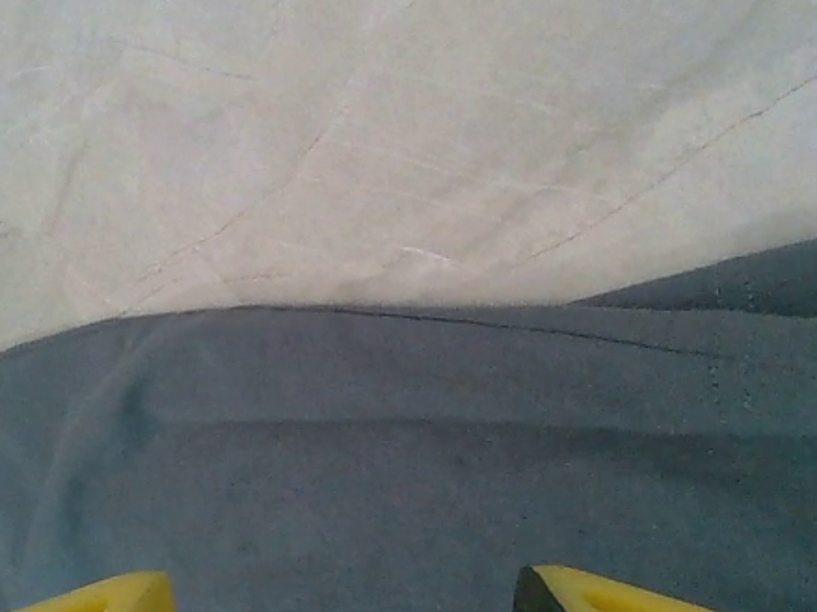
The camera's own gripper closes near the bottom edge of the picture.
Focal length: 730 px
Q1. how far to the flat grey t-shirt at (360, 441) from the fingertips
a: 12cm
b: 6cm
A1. a: 12cm

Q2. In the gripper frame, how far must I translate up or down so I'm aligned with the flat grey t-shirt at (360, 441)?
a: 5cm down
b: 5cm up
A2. a: 5cm down

